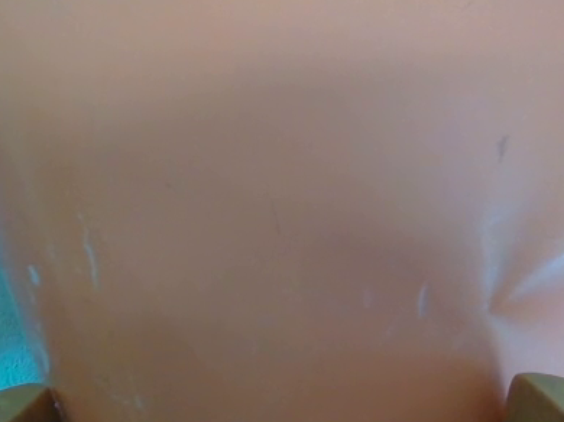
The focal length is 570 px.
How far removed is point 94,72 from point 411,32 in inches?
2.26

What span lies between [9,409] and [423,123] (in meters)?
0.082

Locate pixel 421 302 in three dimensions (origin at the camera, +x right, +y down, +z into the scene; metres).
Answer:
(0.025, 0.016, 0.100)

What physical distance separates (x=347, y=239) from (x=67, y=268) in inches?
1.82

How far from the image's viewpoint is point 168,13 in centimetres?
9.1

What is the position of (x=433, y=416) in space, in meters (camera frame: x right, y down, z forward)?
(0.026, 0.036, 0.100)

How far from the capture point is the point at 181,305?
0.089m

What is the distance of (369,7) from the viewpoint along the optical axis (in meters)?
0.103

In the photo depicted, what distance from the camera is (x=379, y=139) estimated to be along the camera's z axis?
0.100m

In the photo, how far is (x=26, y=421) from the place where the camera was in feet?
0.271

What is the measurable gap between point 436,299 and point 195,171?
0.048m

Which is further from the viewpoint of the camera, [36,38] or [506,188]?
[506,188]

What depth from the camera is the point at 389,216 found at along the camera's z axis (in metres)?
0.099

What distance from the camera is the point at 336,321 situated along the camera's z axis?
0.312 feet

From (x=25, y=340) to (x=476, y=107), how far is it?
0.101 m

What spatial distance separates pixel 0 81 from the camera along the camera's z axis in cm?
8.8

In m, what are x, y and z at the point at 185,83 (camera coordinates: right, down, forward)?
(-0.016, -0.021, 0.091)

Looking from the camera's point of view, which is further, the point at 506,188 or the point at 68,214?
the point at 506,188

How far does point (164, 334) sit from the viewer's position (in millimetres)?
89

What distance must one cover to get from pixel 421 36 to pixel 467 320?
53 millimetres
